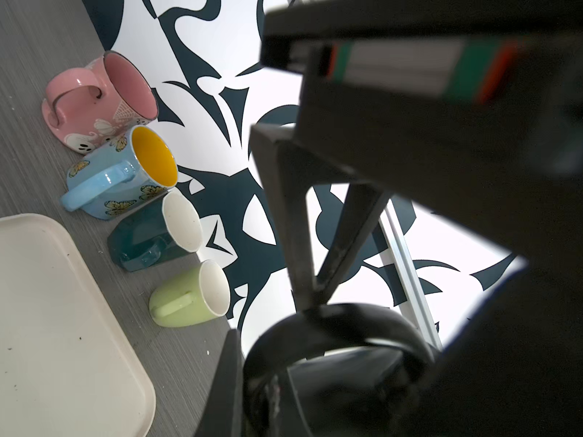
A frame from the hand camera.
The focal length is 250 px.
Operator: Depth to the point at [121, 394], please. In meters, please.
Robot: ~0.270m
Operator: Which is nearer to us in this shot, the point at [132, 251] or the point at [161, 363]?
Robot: the point at [132, 251]
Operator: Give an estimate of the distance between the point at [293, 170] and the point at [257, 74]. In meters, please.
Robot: ~0.498m
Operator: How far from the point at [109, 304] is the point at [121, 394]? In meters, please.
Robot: ~0.101m
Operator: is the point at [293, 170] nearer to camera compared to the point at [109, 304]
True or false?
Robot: true
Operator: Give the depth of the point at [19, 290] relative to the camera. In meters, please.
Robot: ~0.211m
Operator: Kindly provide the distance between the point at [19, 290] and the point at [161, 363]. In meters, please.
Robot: ~0.202m
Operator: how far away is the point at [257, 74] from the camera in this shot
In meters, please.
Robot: ~0.496m
